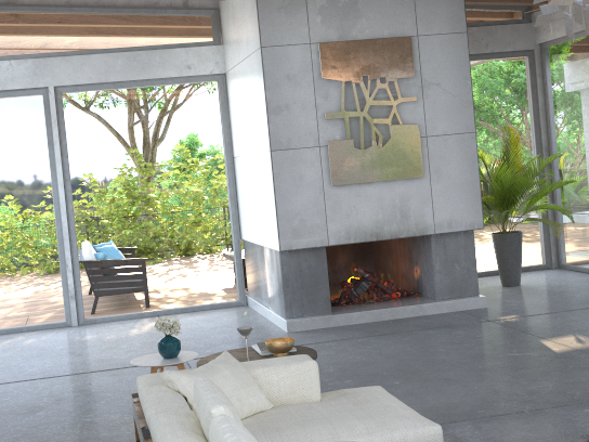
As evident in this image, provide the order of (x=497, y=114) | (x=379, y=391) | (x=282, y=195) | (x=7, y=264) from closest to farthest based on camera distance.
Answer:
(x=379, y=391), (x=282, y=195), (x=7, y=264), (x=497, y=114)

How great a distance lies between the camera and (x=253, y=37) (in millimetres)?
9145

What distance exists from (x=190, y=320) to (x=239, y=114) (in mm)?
2285

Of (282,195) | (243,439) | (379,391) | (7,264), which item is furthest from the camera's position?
(7,264)

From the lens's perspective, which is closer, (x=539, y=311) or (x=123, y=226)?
(x=539, y=311)

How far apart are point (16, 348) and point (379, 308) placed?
3621 millimetres

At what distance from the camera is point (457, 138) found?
9358mm

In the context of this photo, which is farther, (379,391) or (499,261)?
(499,261)

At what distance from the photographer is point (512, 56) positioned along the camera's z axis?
11725mm

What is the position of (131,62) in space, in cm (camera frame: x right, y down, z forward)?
(-183, -178, 1068)

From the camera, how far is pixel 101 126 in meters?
10.7

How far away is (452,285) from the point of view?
954cm

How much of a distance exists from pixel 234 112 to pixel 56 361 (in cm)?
353

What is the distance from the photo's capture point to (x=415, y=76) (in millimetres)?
9240

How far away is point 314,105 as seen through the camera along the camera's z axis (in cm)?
903

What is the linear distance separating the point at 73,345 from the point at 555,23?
655 cm

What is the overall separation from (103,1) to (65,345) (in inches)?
153

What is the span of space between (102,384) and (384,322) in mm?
2916

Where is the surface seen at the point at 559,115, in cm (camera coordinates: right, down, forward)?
(313, -125, 1152)

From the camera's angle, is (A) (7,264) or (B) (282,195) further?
(A) (7,264)

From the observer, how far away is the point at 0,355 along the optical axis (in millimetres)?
9141

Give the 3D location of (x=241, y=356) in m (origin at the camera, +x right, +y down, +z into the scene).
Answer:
(-0.32, 0.82, 5.81)

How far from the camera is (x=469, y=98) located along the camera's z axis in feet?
30.7
